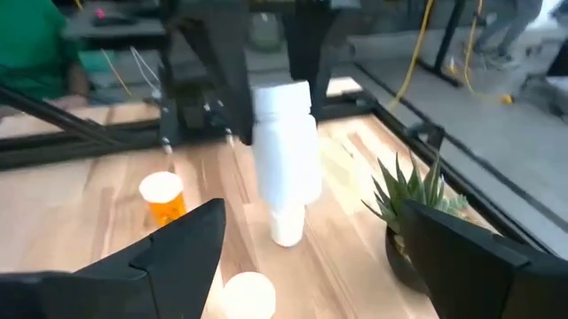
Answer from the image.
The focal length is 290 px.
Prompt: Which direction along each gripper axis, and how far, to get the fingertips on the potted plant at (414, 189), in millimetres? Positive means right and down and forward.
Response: (118, 77, 170)

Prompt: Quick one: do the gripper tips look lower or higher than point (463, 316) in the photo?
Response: Higher.

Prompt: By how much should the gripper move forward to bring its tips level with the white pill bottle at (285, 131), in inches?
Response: 2.1

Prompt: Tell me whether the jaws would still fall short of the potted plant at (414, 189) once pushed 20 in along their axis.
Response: No.

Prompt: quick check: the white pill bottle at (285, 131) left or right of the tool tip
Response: left

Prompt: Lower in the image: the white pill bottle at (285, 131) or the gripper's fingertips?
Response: The gripper's fingertips.

